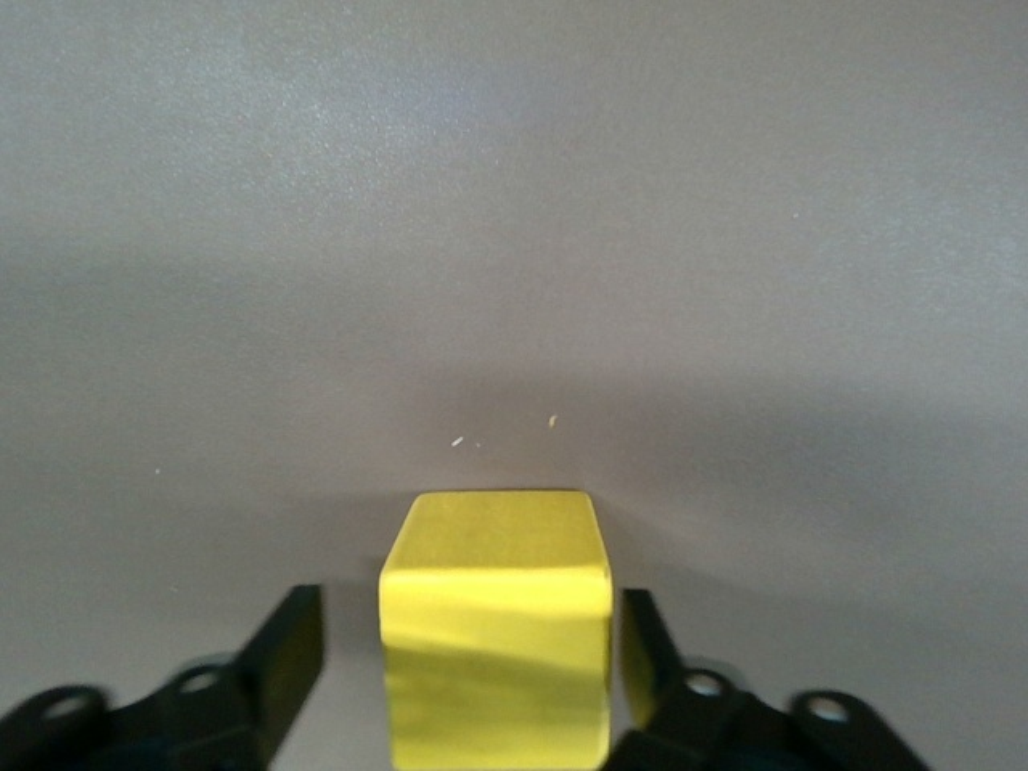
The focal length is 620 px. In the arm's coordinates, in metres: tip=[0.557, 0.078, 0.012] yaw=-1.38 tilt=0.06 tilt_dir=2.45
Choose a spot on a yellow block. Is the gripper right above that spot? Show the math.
Yellow block: pixel (497, 617)
Where the gripper would land: (477, 614)
Gap right in the picture ≈ 0.008 m
Gap up in the picture ≈ 0.020 m
Picture right, in the arm's axes = (cos(yaw), sin(yaw)) = (cos(-1.38), sin(-1.38)) = (0.190, -0.982)
Picture up, in the arm's axes = (-sin(yaw), cos(yaw)) = (0.982, 0.190)
Move = gap right * picture right + gap up * picture up = 0.008 * (0.190, -0.982) + 0.020 * (0.982, 0.190) = (0.021, -0.004) m
Goal = tip + move = (0.557, 0.078) + (0.021, -0.004) = (0.578, 0.074) m
Length of the move = sqrt(0.021^2 + (-0.004)^2) = 0.021 m
Lined up (within 0.02 m)? 0.021 >= 0.02, so no
